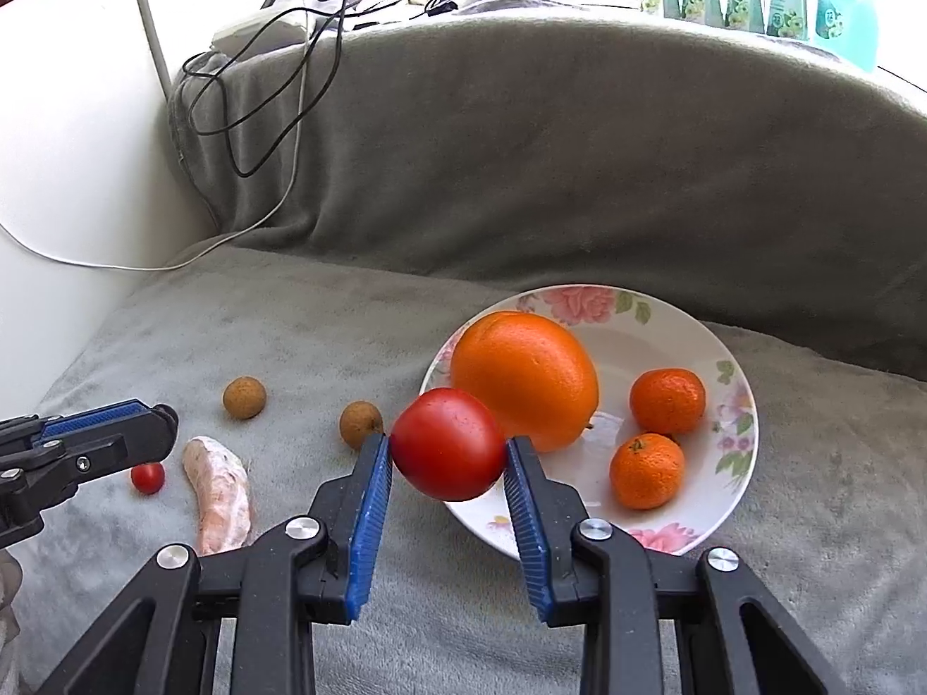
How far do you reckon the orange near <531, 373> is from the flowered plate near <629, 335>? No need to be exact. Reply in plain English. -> Approximately 10 centimeters.
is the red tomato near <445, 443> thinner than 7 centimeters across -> Yes
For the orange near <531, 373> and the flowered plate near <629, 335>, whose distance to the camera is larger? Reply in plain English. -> That's the flowered plate.
